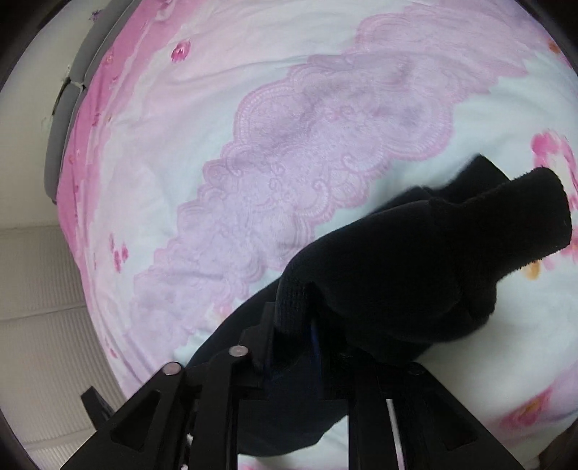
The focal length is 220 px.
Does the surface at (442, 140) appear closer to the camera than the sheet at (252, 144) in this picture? Yes.
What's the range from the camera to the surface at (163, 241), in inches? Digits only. 10.2
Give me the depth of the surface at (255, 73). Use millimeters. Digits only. 159
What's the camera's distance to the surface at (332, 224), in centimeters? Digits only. 16.5
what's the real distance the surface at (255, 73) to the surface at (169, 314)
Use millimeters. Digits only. 318
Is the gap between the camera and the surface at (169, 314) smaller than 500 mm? Yes.
